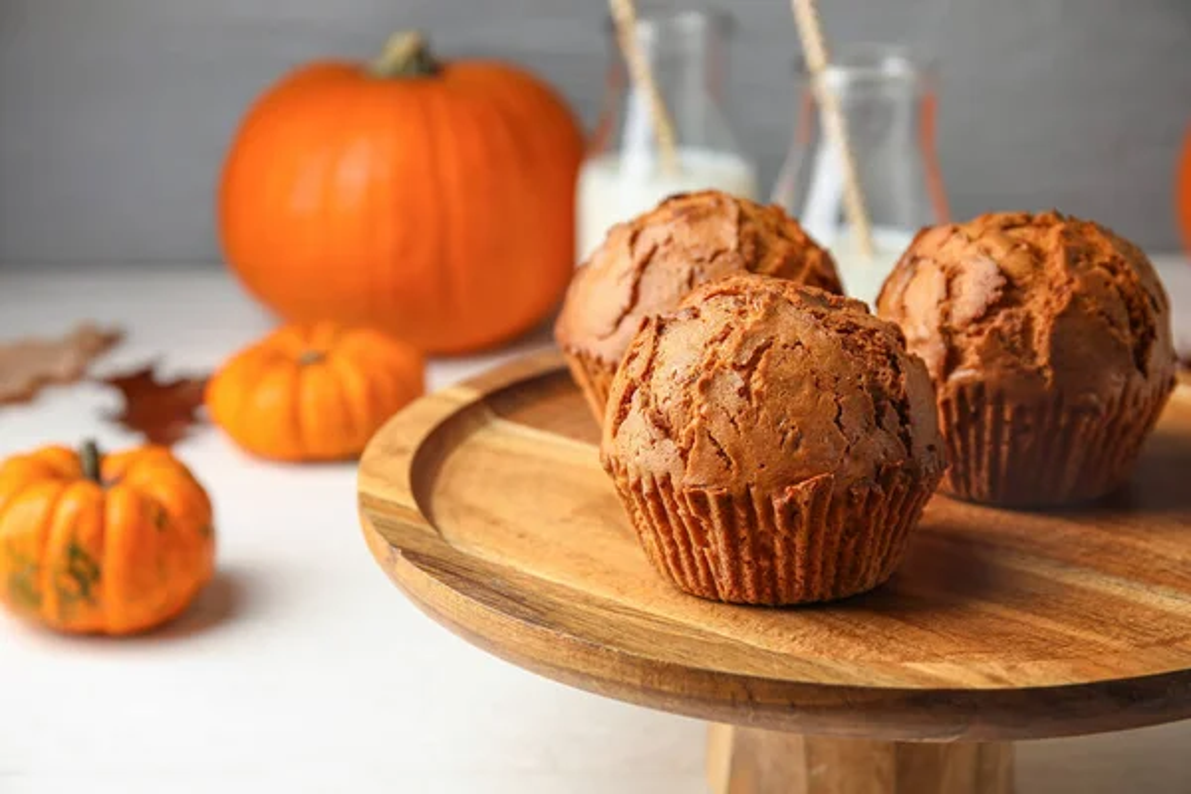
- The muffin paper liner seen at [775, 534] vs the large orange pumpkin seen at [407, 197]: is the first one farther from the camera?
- No
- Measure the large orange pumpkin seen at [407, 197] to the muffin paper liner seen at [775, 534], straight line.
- About 15.5 inches
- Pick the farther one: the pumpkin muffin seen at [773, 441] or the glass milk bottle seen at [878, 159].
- The glass milk bottle
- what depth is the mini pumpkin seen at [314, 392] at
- About 36.7 inches
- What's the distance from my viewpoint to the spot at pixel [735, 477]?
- About 26.2 inches
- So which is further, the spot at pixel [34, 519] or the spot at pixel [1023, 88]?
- The spot at pixel [1023, 88]
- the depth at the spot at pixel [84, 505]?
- About 31.5 inches
